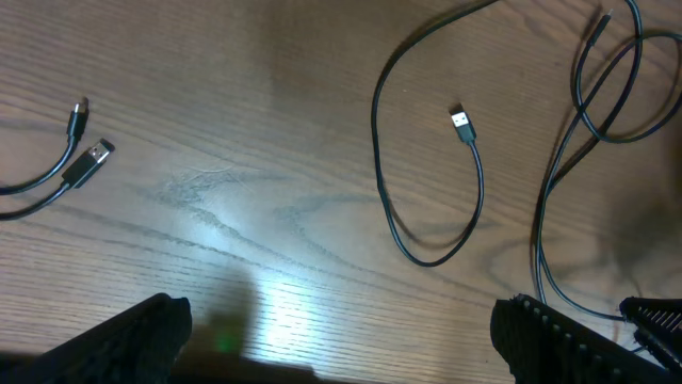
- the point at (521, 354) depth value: 0.092 m
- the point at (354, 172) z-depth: 0.313 m
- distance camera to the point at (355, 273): 0.335 m
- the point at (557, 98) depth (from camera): 0.336 m
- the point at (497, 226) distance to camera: 0.354 m
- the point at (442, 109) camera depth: 0.316 m
